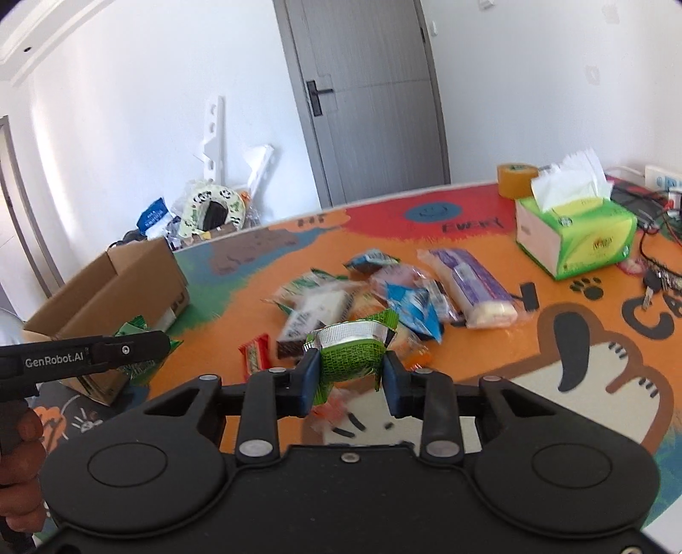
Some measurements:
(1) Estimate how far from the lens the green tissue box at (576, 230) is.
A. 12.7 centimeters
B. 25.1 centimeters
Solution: B
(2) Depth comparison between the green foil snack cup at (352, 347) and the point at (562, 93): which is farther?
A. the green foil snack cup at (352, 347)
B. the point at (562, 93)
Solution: B
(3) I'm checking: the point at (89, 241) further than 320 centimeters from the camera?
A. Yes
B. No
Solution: B
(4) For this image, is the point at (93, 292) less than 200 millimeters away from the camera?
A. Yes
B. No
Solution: B
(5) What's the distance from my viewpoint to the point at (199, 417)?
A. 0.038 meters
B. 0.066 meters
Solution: B
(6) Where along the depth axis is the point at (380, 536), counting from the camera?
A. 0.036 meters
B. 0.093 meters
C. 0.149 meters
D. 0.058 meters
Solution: A
